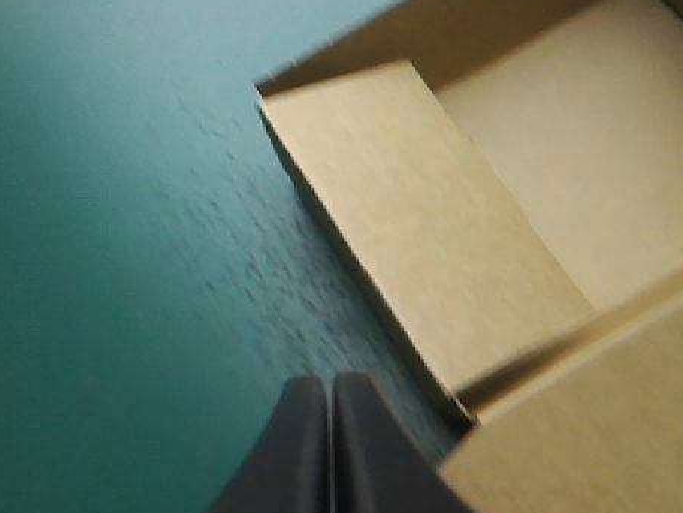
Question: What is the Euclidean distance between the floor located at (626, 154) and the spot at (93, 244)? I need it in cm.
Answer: 33.8 cm

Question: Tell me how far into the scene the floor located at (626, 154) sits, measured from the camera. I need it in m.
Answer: 0.451 m

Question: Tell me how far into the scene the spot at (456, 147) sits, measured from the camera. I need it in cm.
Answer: 38.7 cm

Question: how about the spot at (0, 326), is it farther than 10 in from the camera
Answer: yes

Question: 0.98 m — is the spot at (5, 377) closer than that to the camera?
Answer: yes

